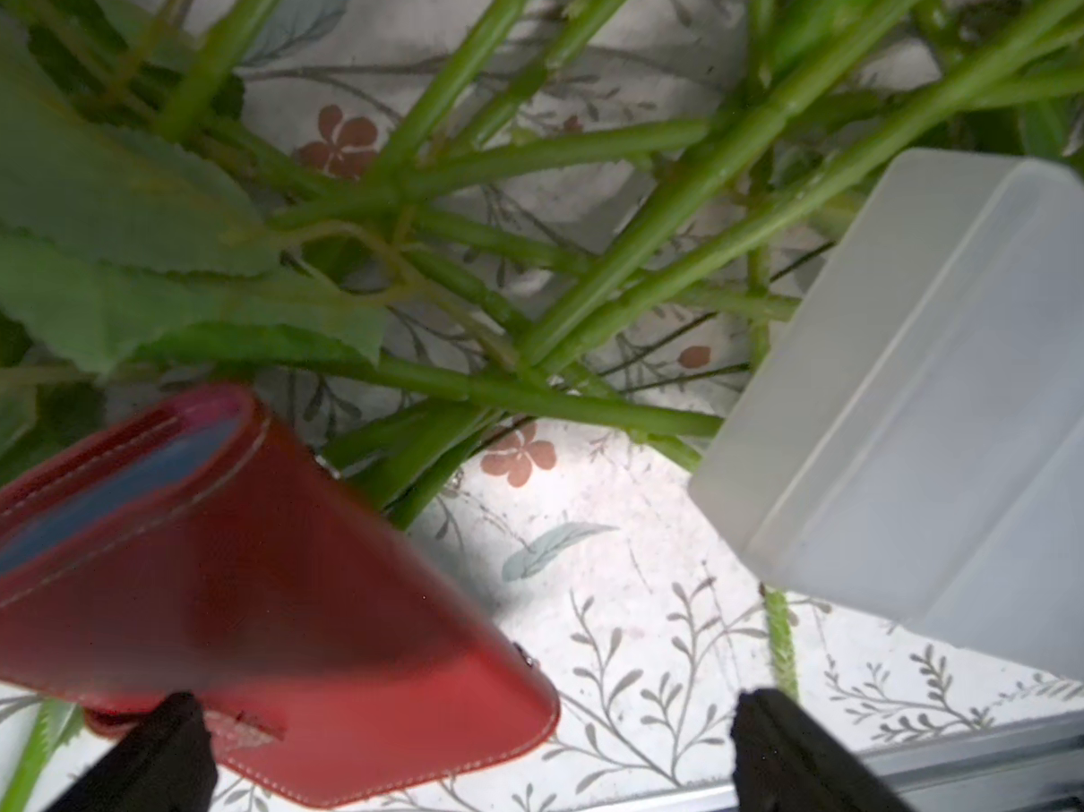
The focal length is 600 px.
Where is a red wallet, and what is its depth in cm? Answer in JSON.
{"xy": [176, 561], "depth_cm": 9.0}
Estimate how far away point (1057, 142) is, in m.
0.133
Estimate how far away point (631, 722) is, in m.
0.172
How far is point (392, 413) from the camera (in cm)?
12.9
